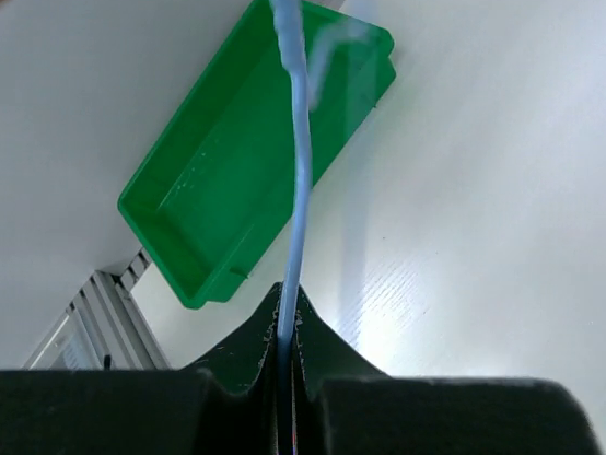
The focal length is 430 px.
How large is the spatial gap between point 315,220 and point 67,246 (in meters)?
0.404

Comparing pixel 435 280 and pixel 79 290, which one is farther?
pixel 79 290

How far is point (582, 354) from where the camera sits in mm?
326

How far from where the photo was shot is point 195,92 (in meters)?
0.591

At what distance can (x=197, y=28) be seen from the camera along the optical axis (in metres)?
0.577

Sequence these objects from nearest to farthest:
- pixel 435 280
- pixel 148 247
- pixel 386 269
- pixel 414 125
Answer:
pixel 435 280 → pixel 386 269 → pixel 414 125 → pixel 148 247

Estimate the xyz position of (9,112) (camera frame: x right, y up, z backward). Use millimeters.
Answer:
(-349, 137, -499)

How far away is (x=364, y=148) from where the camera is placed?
1.605 ft

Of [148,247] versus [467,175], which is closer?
[467,175]

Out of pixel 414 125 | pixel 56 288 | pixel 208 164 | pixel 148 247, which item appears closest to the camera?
pixel 414 125

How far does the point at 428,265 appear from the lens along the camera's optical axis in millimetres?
410

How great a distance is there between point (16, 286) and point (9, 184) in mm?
175

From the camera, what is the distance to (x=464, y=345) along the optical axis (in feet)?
1.223

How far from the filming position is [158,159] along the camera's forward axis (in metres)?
0.612

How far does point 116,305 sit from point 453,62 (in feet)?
1.865

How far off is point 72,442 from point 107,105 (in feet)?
2.003

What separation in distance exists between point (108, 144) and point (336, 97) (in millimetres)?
322

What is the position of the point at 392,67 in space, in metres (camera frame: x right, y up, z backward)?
(0.100, 0.179, -0.482)

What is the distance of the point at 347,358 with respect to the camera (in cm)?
8.7

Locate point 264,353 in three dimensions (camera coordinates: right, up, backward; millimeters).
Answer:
(-8, -26, -88)

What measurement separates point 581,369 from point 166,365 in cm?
46.0

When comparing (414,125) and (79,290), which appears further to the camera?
(79,290)

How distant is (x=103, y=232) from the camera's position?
66.8 cm
